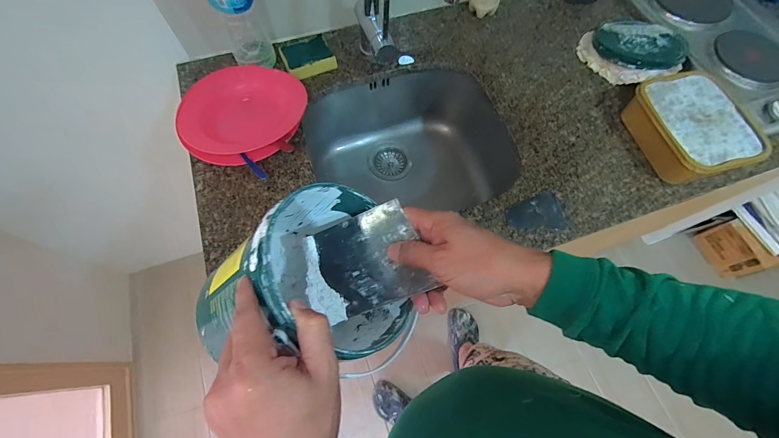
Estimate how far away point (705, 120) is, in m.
0.575
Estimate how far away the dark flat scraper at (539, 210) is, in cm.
57.2
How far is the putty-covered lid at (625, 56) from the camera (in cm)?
69.4
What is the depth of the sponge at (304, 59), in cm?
66.7
